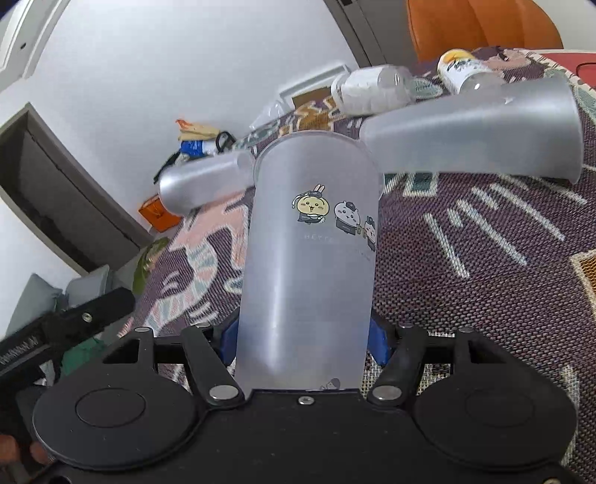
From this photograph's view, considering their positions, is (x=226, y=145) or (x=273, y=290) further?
(x=226, y=145)

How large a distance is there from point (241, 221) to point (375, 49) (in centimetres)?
148.4

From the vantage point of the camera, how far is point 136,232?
2370mm

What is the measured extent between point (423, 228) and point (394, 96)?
189mm

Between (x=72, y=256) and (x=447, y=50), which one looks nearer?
(x=447, y=50)

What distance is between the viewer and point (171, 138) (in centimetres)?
179.8

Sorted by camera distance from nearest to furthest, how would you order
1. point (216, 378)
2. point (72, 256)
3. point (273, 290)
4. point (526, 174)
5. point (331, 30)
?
point (216, 378)
point (273, 290)
point (526, 174)
point (331, 30)
point (72, 256)

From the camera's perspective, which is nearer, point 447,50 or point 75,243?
point 447,50

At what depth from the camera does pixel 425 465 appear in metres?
0.033

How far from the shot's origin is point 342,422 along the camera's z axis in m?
0.048

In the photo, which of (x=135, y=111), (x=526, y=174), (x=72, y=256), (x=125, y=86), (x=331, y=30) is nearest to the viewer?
(x=526, y=174)

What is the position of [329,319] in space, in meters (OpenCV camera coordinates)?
(0.009, 0.028, 0.104)

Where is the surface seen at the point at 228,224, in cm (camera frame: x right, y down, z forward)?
(-9.3, -2.7, 32.5)

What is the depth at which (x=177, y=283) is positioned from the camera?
0.311 m

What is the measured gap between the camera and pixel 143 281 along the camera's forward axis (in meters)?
2.051

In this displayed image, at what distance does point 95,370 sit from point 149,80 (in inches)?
82.27

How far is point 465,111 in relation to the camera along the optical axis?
0.511 ft

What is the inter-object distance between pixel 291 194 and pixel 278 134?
0.370 metres

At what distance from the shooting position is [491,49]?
0.317 metres

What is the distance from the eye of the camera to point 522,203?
155mm

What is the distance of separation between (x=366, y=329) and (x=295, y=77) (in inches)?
66.86

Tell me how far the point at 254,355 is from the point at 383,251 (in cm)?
12.8

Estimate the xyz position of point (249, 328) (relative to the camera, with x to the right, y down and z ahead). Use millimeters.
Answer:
(-23, 33, 110)
